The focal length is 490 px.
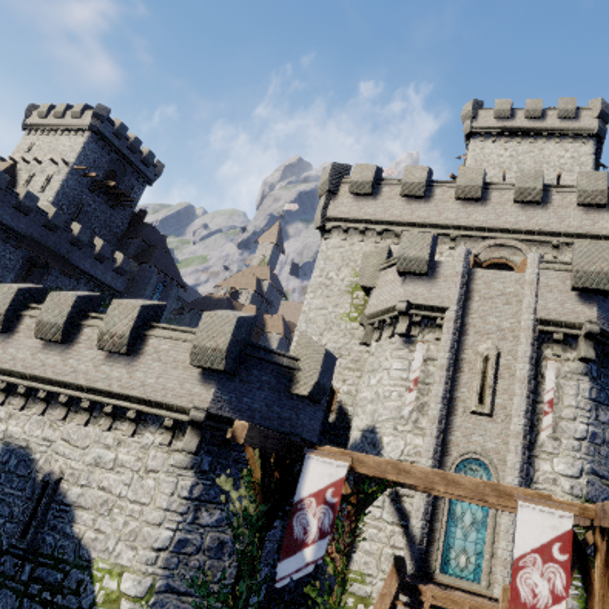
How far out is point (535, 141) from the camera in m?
36.8

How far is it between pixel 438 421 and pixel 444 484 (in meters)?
9.54

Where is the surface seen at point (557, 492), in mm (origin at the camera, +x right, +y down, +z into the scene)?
(8495, 6290, 15929)

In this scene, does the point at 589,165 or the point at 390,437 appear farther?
the point at 589,165

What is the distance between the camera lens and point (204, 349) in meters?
17.0

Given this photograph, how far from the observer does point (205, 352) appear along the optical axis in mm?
16977

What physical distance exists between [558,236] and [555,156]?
57.7ft

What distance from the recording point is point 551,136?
36.5 metres

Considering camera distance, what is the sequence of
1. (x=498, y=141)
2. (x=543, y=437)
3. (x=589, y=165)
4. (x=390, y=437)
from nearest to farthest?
(x=543, y=437) → (x=390, y=437) → (x=589, y=165) → (x=498, y=141)

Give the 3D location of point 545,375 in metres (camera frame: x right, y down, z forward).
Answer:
(8.93, 2.63, 17.37)

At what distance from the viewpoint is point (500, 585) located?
600 inches

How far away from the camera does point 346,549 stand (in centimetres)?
1433

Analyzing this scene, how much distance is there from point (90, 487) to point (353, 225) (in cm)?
1658

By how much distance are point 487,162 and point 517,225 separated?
56.0 feet

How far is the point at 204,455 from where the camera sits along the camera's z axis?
1708cm

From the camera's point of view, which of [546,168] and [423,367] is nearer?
[423,367]

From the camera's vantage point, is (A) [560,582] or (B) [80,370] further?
(B) [80,370]

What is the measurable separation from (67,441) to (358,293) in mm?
13665

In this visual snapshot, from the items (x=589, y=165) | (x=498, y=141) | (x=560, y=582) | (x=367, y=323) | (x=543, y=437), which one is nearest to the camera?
(x=560, y=582)

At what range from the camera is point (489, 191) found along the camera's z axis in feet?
79.9

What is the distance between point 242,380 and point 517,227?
49.7 feet

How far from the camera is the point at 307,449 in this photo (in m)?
9.33

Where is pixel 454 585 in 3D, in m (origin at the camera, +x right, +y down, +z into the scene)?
(4.86, 8.92, 15.93)
